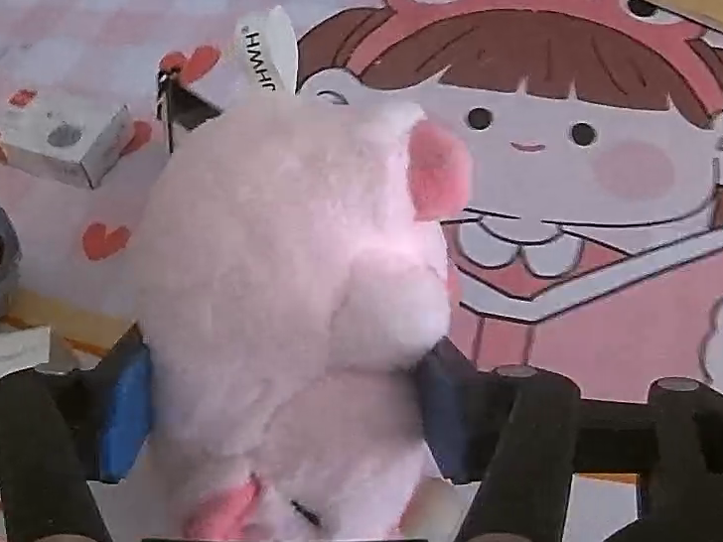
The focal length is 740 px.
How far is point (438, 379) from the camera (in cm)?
10.6
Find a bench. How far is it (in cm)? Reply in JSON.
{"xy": [657, 58], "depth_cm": 26.3}
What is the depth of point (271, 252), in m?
0.121
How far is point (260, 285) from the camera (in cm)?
12.0
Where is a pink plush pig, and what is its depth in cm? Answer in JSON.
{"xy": [300, 256], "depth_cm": 12.0}
